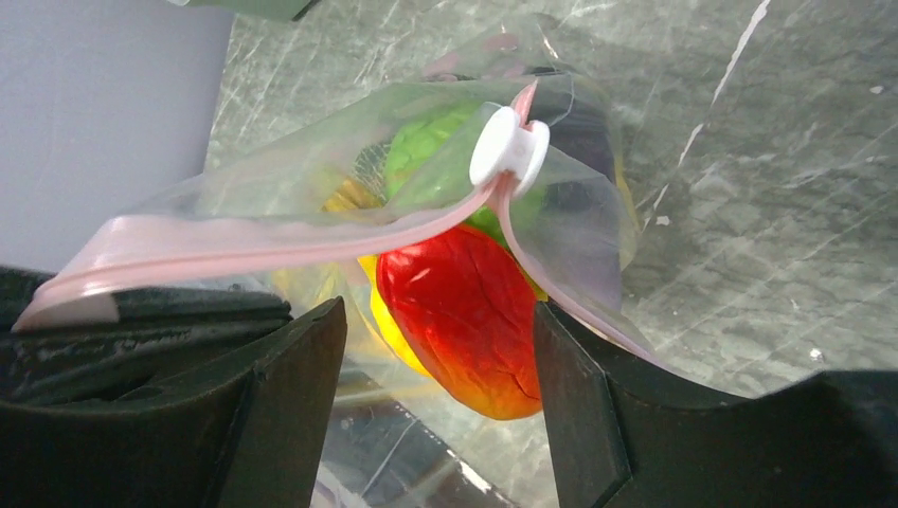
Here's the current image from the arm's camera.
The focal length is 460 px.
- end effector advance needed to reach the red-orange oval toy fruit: 1.2cm.
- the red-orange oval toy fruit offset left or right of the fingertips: Right 0.6cm.
